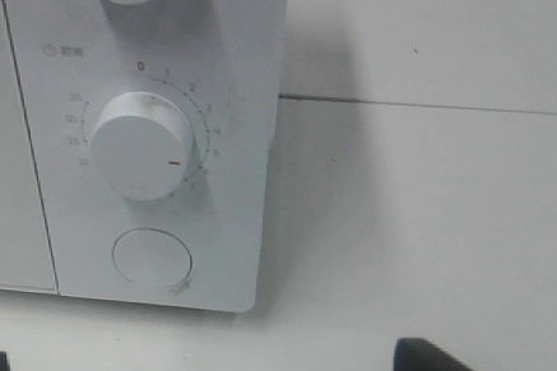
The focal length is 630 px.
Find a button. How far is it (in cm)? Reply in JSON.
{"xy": [149, 260], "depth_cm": 27.6}
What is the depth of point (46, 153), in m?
0.25
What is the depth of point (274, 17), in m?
0.21
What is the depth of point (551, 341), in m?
0.31
